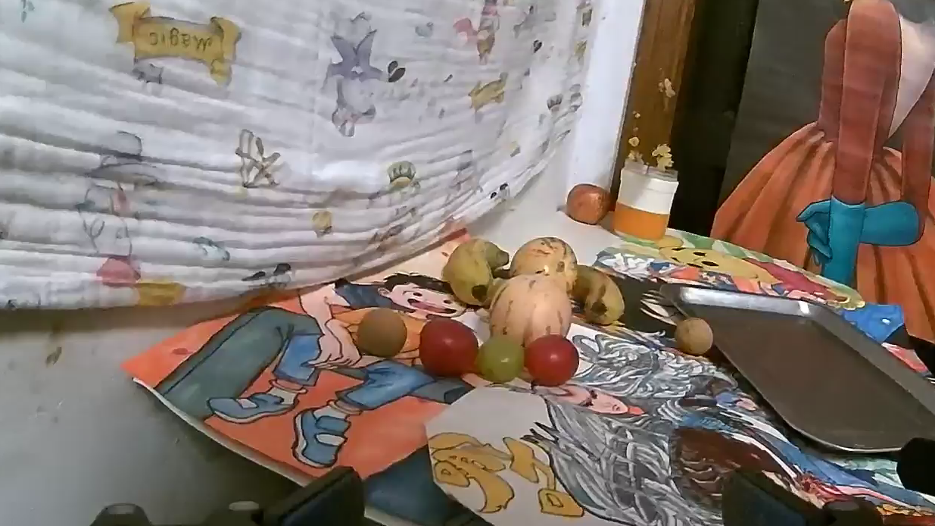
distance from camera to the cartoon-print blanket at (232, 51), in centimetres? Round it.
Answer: It's roughly 21 cm from the lens.
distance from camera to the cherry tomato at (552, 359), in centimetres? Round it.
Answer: It's roughly 31 cm from the lens.
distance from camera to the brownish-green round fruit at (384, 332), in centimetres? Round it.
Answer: It's roughly 30 cm from the lens.
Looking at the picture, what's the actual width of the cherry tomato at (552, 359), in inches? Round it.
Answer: roughly 1 in
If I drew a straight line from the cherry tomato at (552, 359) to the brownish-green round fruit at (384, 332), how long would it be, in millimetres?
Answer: Close to 93 mm.
